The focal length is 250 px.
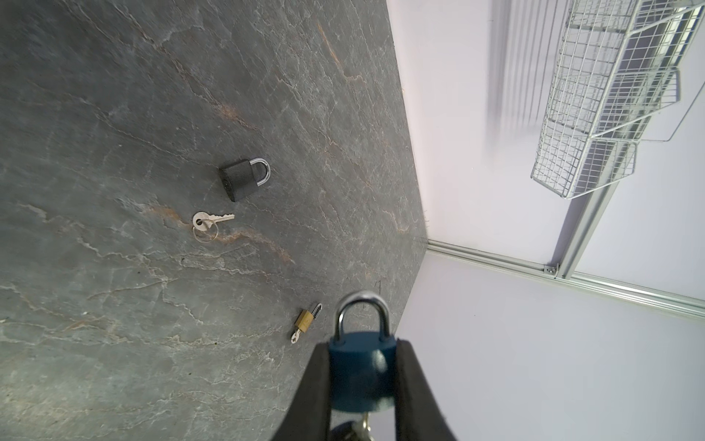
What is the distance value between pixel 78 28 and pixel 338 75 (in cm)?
26.2

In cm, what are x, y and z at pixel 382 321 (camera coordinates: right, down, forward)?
(1.0, 3.7, 9.4)

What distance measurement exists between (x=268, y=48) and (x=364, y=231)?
0.32 metres

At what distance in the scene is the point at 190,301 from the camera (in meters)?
0.23

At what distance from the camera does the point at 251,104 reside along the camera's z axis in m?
0.25

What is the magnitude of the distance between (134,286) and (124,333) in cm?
3.5

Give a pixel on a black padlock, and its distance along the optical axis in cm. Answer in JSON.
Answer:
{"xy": [240, 179], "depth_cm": 24.2}

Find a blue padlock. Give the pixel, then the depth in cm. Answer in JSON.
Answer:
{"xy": [362, 374], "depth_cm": 7.9}

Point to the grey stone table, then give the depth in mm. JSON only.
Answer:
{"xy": [114, 114], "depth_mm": 171}

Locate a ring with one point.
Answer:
[211, 222]

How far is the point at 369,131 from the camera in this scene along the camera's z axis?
443 mm

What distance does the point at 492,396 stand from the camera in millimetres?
617

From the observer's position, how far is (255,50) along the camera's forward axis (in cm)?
24.6

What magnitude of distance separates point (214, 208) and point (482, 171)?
1.981 feet

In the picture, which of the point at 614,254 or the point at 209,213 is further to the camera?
the point at 614,254

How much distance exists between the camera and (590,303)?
0.68 meters

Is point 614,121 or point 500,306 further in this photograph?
point 500,306

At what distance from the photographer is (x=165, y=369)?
0.727 ft

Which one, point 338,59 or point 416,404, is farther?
point 338,59

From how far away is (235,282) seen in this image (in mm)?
267

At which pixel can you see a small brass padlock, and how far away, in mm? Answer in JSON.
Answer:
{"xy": [304, 321], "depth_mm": 360}

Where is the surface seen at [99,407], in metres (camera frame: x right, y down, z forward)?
(-0.195, 0.135, 0.187)
